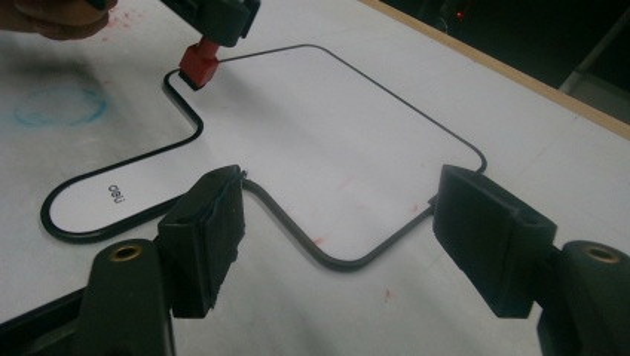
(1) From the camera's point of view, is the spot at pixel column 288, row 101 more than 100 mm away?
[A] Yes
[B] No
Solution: A
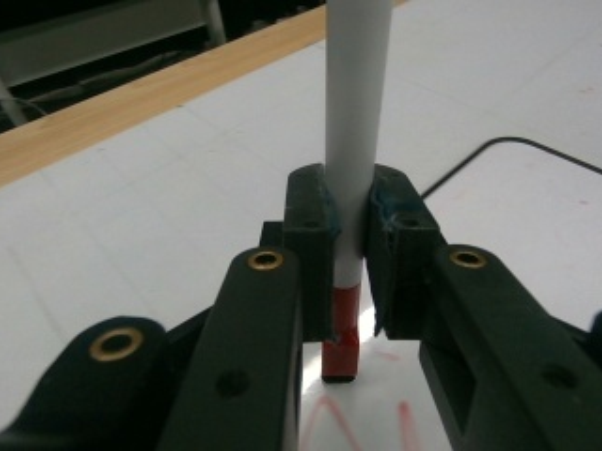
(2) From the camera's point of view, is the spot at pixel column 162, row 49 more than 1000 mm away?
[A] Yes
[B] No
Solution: A
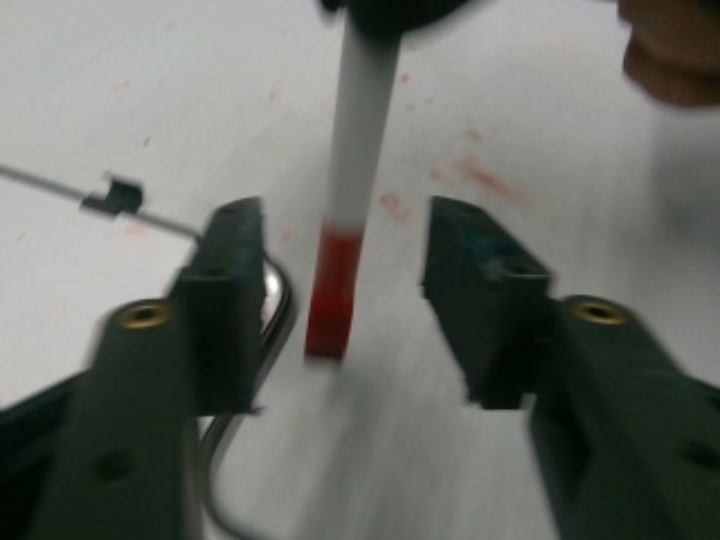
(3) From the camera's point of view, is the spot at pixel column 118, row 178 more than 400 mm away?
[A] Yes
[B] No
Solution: B
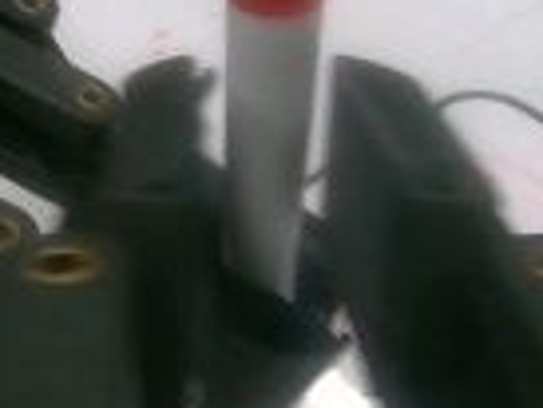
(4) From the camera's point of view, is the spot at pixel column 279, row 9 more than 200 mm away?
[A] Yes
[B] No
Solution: B
